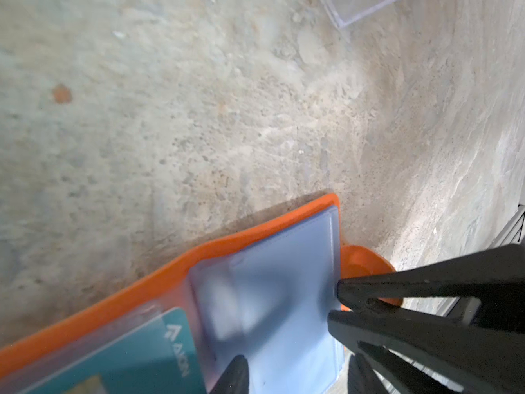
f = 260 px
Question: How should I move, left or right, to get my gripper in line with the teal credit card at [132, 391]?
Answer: left

